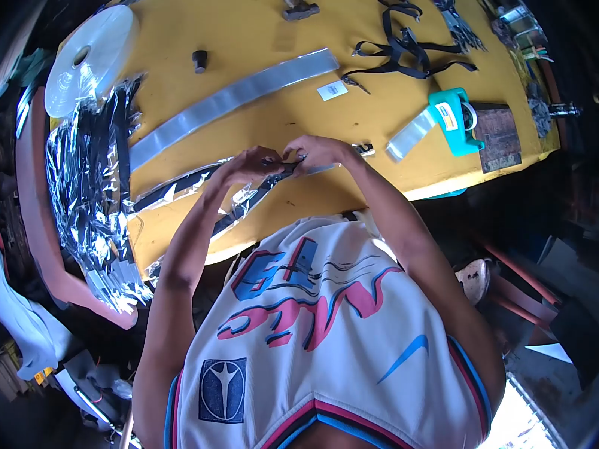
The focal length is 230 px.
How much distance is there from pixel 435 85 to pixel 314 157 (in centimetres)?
50.1

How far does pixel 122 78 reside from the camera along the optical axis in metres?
0.441

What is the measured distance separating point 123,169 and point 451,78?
101.8 cm

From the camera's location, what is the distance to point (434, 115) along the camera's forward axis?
1.772 ft

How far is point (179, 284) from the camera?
0.329 meters

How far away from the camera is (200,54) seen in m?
0.456

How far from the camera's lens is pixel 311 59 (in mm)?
495

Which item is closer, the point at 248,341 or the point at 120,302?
the point at 248,341

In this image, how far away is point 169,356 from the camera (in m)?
0.207

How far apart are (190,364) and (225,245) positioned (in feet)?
1.344

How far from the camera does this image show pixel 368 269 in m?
0.296

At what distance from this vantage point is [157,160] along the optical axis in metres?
0.519

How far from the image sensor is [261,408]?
14.0cm

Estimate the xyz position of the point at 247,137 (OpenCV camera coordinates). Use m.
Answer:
(-0.129, -0.218, 0.534)

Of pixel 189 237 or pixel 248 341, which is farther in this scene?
pixel 189 237

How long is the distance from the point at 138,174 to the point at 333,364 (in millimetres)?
646

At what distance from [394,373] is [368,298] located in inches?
3.69

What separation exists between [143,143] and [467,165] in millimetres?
969

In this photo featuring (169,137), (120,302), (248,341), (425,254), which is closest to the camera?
(248,341)

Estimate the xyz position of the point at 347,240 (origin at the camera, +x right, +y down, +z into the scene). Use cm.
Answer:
(8.4, 2.7, 39.4)

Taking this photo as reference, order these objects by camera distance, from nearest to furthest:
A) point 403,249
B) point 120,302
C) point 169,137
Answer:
point 403,249 → point 169,137 → point 120,302

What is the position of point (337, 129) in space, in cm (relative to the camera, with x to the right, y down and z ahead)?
(9.6, -24.2, 54.4)
